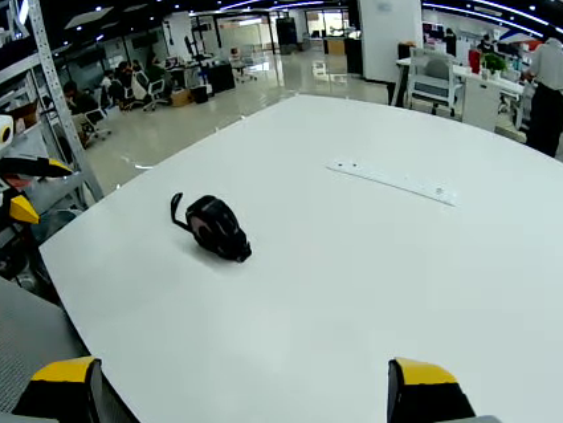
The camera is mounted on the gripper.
Straight-line distance, the black tape measure seen at x=216, y=228 to the white power strip seen at x=392, y=181: 38.0cm.
Straight-line distance, pixel x=213, y=57 to pixel x=81, y=69: 322.3cm.
Straight-line distance, pixel x=129, y=191 to pixel x=134, y=227: 17.8cm.
Straight-line distance, pixel x=123, y=247 to pixel x=96, y=142: 482.3cm.
From the camera's viewpoint, the closer of the black tape measure seen at x=216, y=228 and pixel x=96, y=142 is the black tape measure seen at x=216, y=228.
Checking pixel x=213, y=57 against pixel x=129, y=191, the farther from the camera turns out to be pixel x=213, y=57.
In camera coordinates, the white power strip seen at x=392, y=181 has a depth of 56.0cm.
